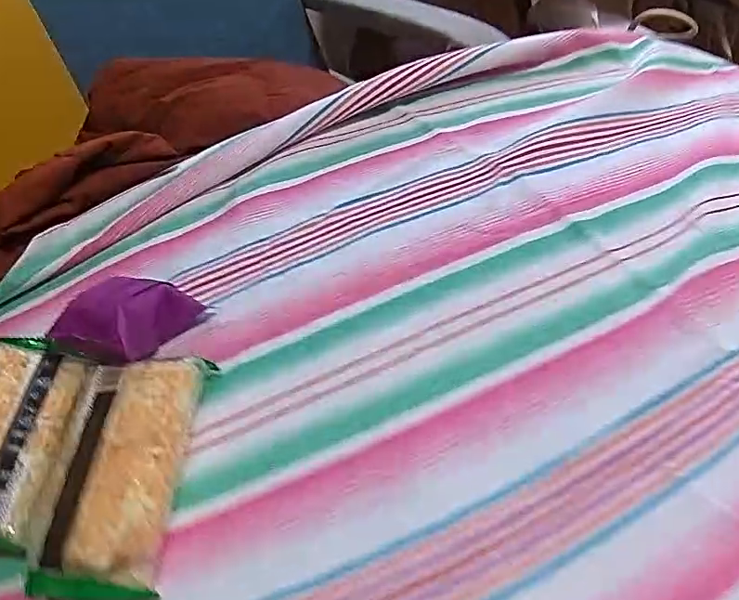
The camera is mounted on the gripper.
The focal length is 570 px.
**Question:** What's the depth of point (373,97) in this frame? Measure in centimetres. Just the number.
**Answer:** 37.4

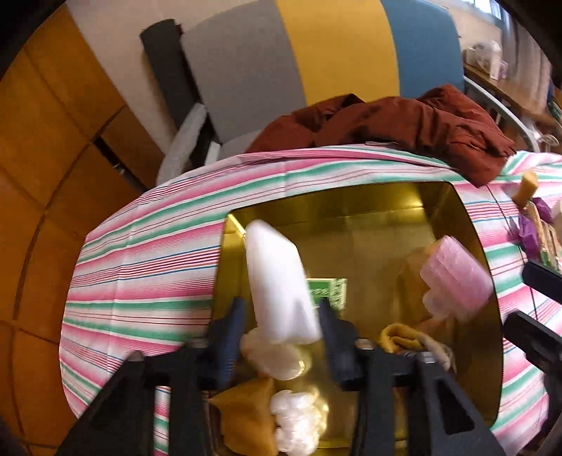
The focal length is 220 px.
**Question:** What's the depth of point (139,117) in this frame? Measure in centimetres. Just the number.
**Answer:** 87.8

